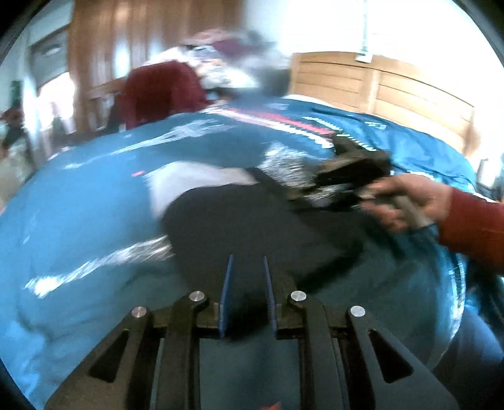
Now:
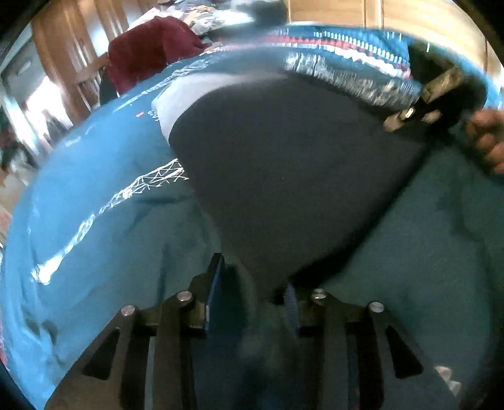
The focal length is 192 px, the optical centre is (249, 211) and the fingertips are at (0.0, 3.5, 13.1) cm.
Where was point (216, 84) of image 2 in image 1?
[199, 182]
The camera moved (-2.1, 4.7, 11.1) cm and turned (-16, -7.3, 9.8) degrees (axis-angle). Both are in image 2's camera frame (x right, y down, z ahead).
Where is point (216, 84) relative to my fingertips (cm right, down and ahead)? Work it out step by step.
Same point in image 1: (199, 182)
Lens distortion: too large to triangulate
Depth ≈ 21.8 cm
Right of the camera ≈ -4.5 cm
Down from the camera ≈ -17.3 cm
From the fingertips = (right, down, depth) − fingertips = (-4.5, -17.3, 21.8) − (0.0, 3.5, 13.1) = (-4.5, -20.8, 8.7) cm
Between the fingers? no
